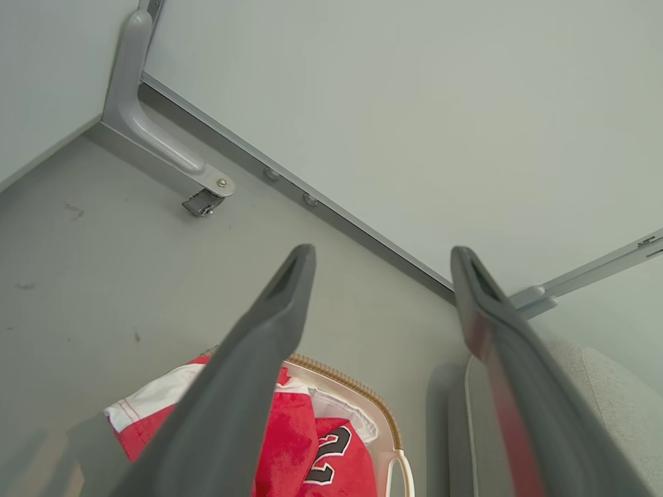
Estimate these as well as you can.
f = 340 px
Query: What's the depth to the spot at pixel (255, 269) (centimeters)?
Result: 62.9
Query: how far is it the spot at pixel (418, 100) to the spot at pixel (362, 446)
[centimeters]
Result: 51.1
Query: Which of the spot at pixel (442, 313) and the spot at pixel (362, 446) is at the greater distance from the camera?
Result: spot at pixel (442, 313)
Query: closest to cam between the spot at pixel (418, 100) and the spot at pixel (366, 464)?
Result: spot at pixel (366, 464)
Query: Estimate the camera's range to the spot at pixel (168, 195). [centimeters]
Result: 59.9
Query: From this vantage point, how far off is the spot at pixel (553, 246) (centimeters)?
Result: 68.8
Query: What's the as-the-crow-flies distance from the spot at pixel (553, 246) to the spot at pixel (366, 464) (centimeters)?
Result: 59.0
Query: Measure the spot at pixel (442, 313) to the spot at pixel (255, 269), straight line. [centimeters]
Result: 52.4
